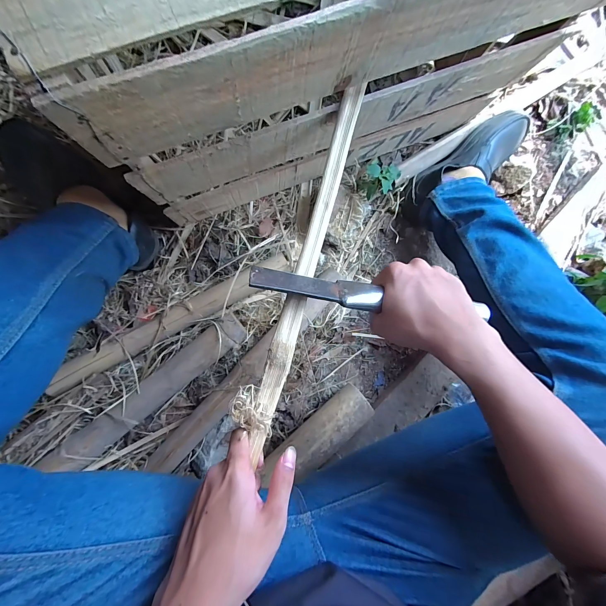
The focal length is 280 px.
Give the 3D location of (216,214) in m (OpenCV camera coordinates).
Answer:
(-0.161, -0.165, 0.526)

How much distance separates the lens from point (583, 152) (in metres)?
0.632

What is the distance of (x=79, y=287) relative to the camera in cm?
34.3

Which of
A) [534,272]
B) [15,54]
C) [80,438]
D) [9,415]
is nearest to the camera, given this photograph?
[15,54]

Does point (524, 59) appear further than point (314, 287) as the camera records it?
Yes

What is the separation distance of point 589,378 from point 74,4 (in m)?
0.537

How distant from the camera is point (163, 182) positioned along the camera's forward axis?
0.339 m

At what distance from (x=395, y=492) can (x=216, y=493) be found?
0.212 meters

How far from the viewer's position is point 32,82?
176 mm

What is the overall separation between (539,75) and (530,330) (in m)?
0.586

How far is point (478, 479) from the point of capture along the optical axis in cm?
30.7

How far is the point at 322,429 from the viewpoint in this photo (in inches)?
18.99

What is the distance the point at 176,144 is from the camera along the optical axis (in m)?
0.273

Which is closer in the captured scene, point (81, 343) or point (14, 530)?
point (14, 530)

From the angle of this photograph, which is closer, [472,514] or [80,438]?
[472,514]

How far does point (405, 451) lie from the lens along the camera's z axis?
1.230ft

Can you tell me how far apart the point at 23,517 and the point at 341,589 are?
0.268 meters

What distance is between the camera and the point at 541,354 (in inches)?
13.68

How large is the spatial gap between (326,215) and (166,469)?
483 millimetres

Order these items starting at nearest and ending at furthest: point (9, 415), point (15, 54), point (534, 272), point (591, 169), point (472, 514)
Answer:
point (15, 54) → point (9, 415) → point (472, 514) → point (534, 272) → point (591, 169)

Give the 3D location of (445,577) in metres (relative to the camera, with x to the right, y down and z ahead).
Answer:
(0.151, 0.291, 0.300)

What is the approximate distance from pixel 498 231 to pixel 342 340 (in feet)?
1.021

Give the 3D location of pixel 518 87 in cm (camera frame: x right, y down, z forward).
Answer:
(45.0, -44.9, 59.0)
